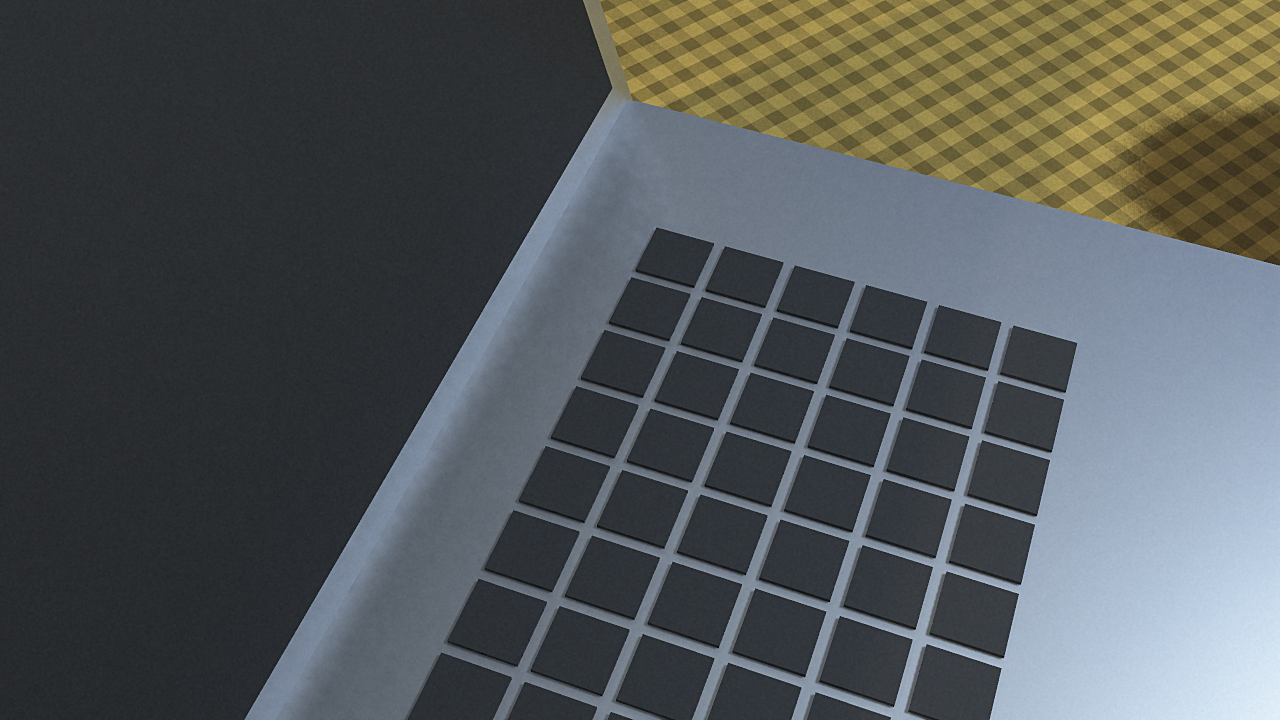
The camera sees pixel (493, 415) at a depth of 34.7 centimetres.
The camera is separated from pixel (7, 687) by 23.4 centimetres.
Of pixel (617, 69) and pixel (303, 496), the camera is farther from pixel (617, 69).
The camera sees pixel (1097, 382) at a depth of 35.6 centimetres.
The distance from pixel (1097, 382) to pixel (196, 625) is 21.6 centimetres.
